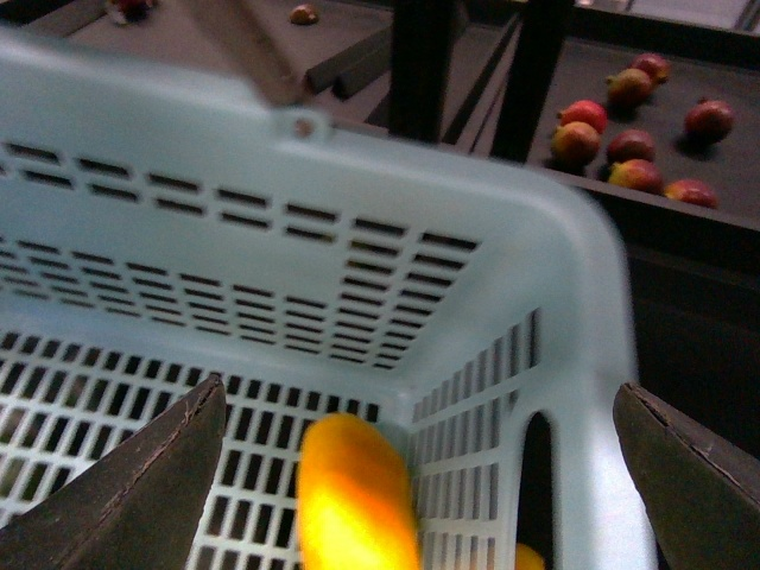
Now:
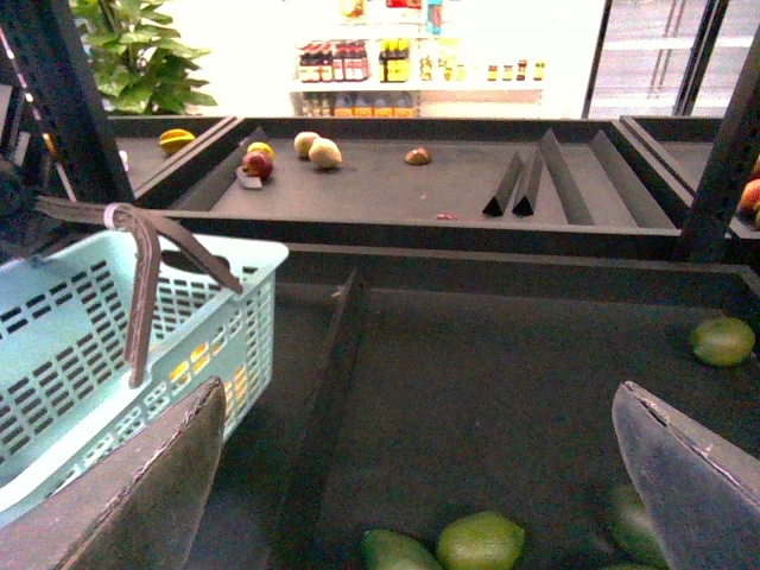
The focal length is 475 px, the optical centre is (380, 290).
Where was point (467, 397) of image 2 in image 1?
hidden
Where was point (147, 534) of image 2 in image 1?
on the gripper
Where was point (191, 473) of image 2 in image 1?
on the gripper
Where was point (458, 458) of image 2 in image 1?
hidden
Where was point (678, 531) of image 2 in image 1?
on the gripper
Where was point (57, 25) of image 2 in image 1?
out of view
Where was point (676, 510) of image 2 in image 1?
on the gripper
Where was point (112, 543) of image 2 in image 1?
on the gripper
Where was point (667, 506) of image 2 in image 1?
on the gripper
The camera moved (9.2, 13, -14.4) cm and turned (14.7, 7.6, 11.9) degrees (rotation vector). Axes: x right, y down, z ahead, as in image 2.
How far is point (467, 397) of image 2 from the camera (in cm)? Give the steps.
In image 1: hidden, so can't triangulate
Estimated depth: about 64.3 cm
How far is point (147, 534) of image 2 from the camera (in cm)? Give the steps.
In image 1: it moves with the camera, so can't triangulate
Estimated depth: about 7.2 cm
